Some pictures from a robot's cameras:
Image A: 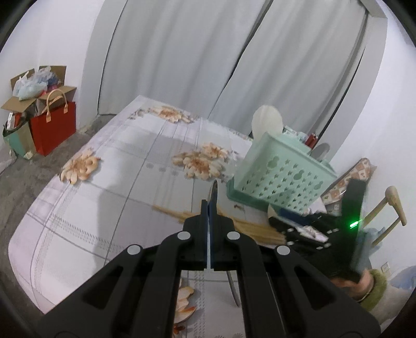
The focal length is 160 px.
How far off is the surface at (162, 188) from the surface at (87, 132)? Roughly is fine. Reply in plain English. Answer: Close to 108 centimeters.
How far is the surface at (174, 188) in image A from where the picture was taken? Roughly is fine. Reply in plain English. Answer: About 26 centimeters from the camera.
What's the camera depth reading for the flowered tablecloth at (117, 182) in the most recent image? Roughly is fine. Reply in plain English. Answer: Looks like 22 centimeters.
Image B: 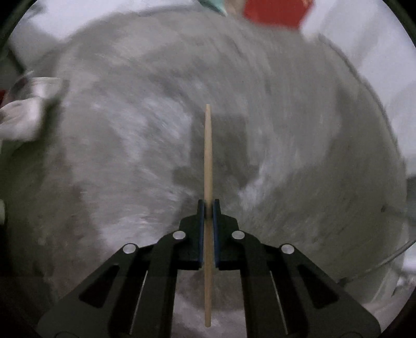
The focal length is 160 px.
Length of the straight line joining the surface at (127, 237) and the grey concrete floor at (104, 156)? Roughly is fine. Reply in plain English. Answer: About 10 centimeters.
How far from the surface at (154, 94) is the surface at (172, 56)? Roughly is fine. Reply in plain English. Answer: It's about 7 centimeters.
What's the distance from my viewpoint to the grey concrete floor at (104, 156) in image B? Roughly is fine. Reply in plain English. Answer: Maybe 17 centimeters.
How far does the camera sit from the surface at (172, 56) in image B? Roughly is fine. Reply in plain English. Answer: Estimated at 18 centimeters.
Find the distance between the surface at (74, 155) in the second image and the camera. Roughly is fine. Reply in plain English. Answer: It's 15 centimeters away.
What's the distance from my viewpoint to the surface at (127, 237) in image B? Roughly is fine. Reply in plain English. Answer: It's 16 centimeters away.
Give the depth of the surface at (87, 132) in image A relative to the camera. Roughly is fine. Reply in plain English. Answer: 90 centimeters.
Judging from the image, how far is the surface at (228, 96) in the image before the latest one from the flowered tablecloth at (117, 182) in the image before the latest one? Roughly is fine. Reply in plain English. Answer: The distance is about 107 centimeters.
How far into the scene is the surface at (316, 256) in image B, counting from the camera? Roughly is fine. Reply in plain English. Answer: Estimated at 17 centimeters.
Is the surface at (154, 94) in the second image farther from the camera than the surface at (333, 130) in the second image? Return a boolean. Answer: False
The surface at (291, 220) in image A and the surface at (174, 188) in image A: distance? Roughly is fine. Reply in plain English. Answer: Best guess: 22 centimeters.
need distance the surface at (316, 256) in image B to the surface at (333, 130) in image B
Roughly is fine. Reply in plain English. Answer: About 21 centimeters apart.
